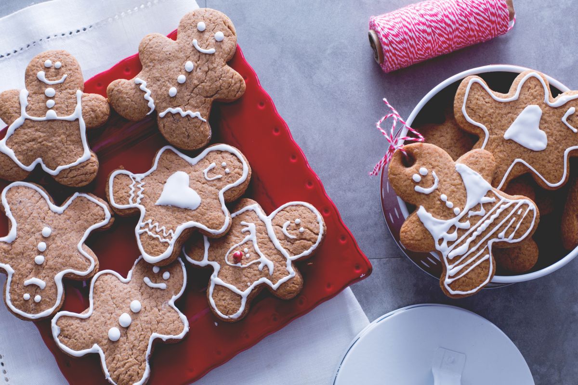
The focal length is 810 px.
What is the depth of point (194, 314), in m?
0.515
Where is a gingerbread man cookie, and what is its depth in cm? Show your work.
Location: (459, 213)
Edges: (408, 145), (494, 271)
Size in pixels = sqrt((494 - 408)^2 + (271 - 145)^2) = 153 px
Actual size ≈ 9.1 cm
Depth = focal length * actual size / size in pixels = 810 * 9.1 / 153 = 48.2 cm
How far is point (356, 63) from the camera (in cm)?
56.2
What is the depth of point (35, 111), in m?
0.499
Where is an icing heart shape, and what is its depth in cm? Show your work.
Location: (528, 129)
Edges: (525, 108), (532, 150)
Size in pixels = sqrt((532 - 525)^2 + (150 - 108)^2) = 43 px
Actual size ≈ 2.6 cm
Depth = focal length * actual size / size in pixels = 810 * 2.6 / 43 = 49.0 cm
